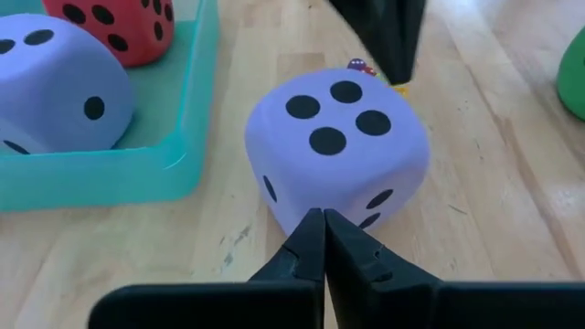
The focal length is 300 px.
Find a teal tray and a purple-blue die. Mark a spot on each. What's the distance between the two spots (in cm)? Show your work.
Teal tray: at (147, 172), depth: about 18.1 cm
Purple-blue die: at (338, 142), depth: about 13.6 cm
Gap across the image: about 11.1 cm
Depth gap = 18.1 - 13.6 = 4.5 cm
Straight-line distance = sqrt(gap across the image^2 + depth gap^2) = sqrt(11.1^2 + 4.5^2) = 12.0 cm
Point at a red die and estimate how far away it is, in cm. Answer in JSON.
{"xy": [131, 24], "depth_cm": 25.6}
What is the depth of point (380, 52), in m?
0.172
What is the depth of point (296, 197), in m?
0.135
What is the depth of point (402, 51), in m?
0.167
